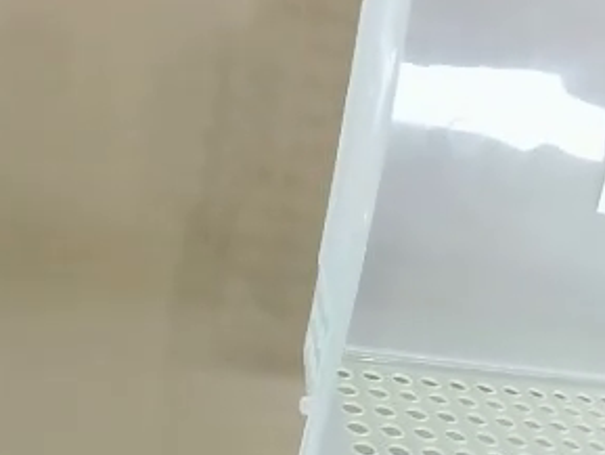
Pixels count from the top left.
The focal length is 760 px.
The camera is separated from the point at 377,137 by 19.7 cm.
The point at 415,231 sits 28.4 cm from the camera.
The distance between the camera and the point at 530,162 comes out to 28.3 cm.
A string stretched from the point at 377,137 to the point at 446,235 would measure 9.9 cm.
